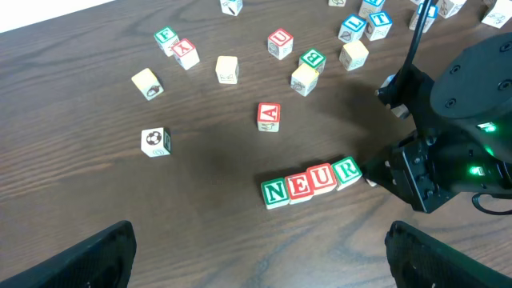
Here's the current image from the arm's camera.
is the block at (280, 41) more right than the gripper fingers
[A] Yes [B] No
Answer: A
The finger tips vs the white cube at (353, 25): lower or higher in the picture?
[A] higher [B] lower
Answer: B
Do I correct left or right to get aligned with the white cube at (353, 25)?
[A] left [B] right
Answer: B
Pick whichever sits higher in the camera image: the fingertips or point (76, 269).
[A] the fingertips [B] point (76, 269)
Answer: A
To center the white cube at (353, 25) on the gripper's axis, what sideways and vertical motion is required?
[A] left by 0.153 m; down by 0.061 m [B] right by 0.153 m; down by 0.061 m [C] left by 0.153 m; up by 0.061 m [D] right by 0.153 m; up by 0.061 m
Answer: D
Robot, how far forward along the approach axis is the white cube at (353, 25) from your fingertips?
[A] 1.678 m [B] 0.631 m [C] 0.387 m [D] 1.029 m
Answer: C
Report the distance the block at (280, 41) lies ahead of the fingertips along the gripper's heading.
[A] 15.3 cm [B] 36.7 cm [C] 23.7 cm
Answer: B
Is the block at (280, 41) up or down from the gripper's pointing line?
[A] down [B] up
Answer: B
